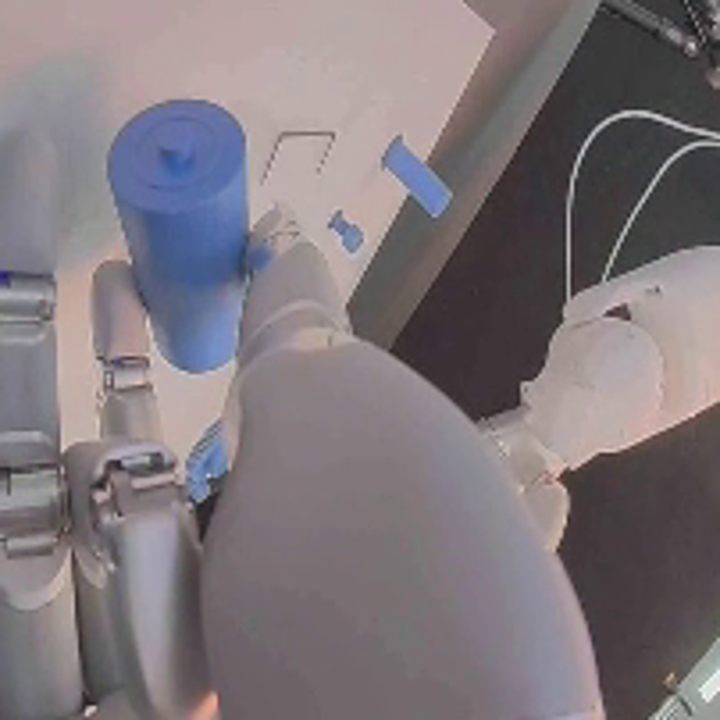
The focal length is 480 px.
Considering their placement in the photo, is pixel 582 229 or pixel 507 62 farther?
pixel 582 229

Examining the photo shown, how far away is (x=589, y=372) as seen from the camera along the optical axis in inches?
14.79

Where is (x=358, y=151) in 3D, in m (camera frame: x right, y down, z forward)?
(0.001, -0.091, 0.257)

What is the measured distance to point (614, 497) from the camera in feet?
3.243

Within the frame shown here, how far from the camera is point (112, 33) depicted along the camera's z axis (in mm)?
101

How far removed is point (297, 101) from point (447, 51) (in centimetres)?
14.2

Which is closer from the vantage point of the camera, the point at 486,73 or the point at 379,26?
the point at 379,26

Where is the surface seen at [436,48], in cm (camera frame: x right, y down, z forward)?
(5.0, -14.5, 26.4)

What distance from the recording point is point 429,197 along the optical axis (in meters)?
0.275

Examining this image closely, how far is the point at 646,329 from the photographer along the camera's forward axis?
387 mm

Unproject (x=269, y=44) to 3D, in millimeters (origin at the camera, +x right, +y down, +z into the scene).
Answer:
(-28, -88, 152)

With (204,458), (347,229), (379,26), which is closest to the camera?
(379,26)

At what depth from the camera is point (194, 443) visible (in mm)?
343

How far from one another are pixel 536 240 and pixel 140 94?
2.369 ft

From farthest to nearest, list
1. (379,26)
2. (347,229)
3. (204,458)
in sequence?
(204,458)
(347,229)
(379,26)

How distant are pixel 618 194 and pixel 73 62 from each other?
769 millimetres

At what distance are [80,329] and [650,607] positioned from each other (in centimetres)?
121.8

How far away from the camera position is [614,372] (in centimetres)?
36.7

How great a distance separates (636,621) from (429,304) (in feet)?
2.528

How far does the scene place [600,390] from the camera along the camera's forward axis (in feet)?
1.216

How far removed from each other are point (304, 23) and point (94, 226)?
0.315 feet

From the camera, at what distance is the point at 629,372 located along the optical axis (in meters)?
0.364

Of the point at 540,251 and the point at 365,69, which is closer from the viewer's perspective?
the point at 365,69
